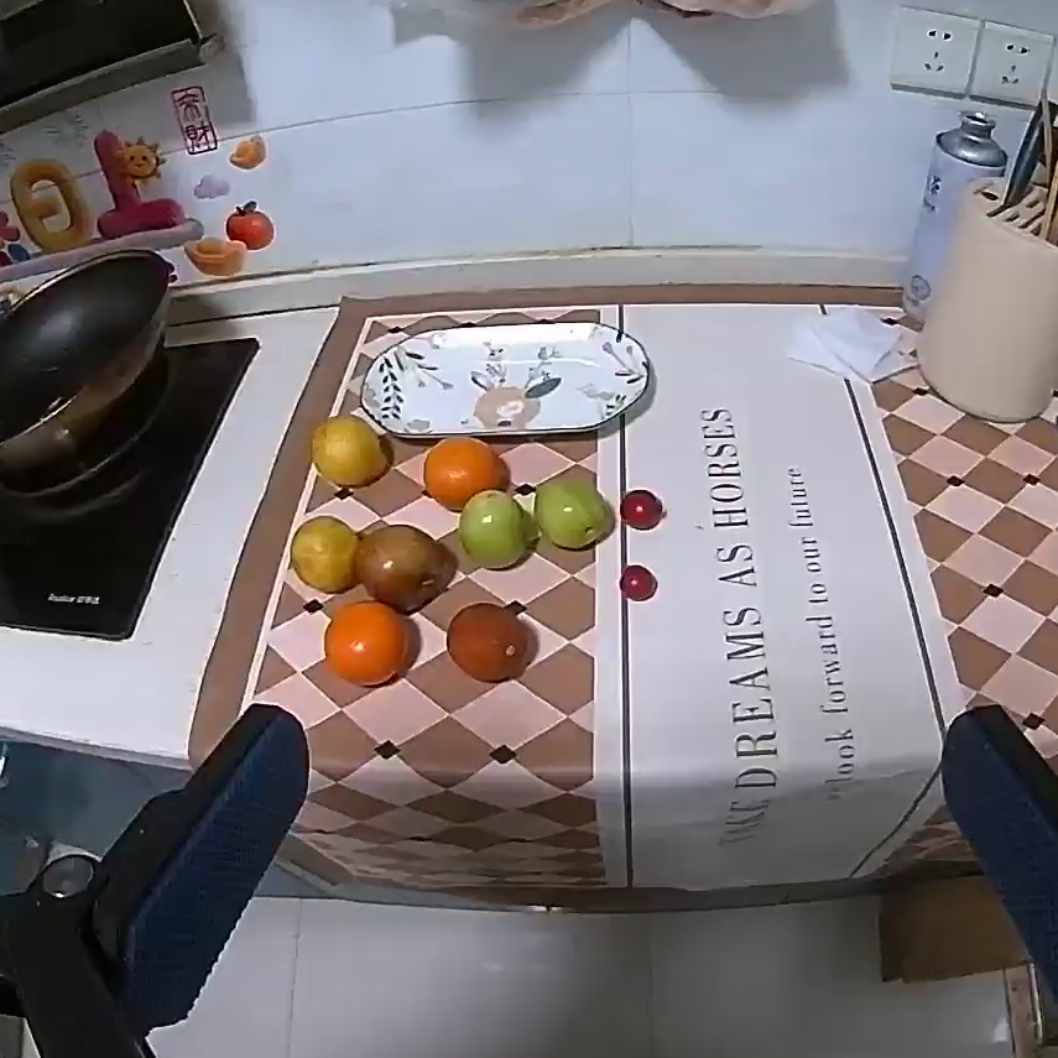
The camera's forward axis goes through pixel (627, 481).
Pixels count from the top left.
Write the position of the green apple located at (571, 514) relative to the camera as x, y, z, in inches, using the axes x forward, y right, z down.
[23.4, -1.6, 0.7]
